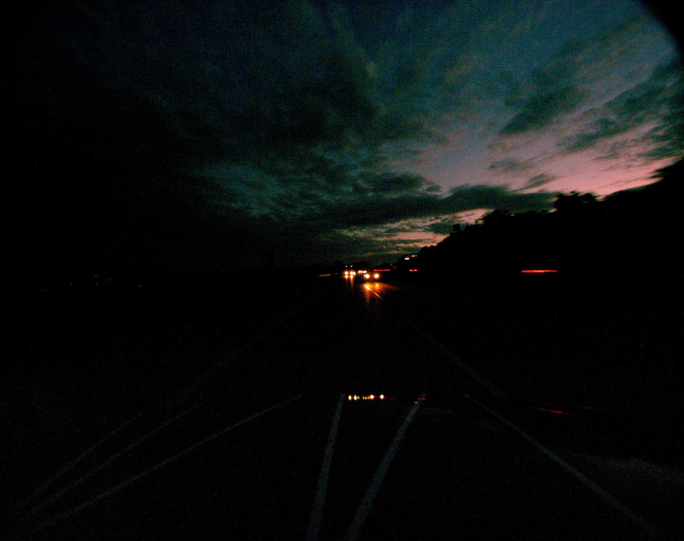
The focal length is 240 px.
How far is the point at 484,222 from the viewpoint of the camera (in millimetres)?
61338

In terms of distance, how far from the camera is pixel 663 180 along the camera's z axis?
26.2m

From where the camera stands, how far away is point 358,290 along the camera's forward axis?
19686 millimetres

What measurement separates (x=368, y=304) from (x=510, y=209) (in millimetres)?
64711

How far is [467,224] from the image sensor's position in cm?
7762

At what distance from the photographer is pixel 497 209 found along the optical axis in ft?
203

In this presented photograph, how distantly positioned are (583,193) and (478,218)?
85.4ft

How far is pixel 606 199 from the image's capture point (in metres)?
41.7

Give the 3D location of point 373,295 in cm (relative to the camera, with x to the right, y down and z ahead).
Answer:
(191, 143, 1514)

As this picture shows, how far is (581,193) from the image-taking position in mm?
40440

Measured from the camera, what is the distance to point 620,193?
40180 millimetres

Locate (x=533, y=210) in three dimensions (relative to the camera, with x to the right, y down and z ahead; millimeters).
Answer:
(42076, -13849, 53250)

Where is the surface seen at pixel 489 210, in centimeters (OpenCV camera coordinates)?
(3773, -1601, 6197)

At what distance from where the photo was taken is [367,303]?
39.1 ft

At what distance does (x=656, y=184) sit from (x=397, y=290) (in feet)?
116
